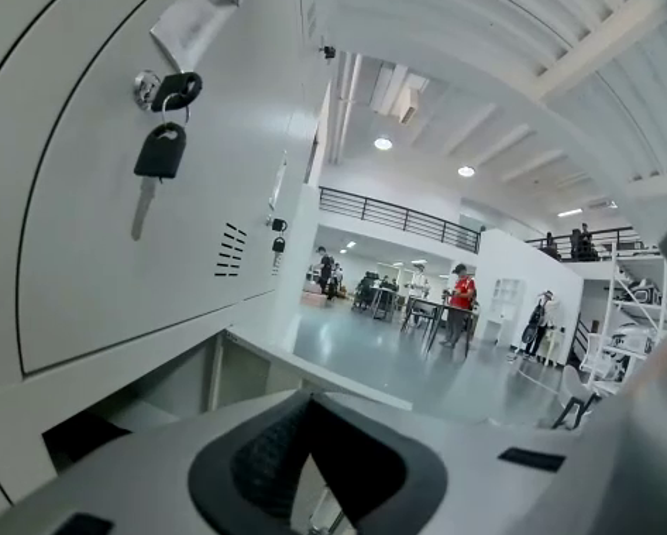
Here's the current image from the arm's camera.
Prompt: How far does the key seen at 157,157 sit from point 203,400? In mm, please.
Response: 352 mm.

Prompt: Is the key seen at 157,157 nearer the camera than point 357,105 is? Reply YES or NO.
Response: YES.

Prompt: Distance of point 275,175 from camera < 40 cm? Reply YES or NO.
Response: YES.

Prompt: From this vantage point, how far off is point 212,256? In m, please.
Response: 0.189 m.

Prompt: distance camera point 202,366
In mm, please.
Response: 262 mm.

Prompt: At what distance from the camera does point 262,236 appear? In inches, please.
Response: 13.8 in.

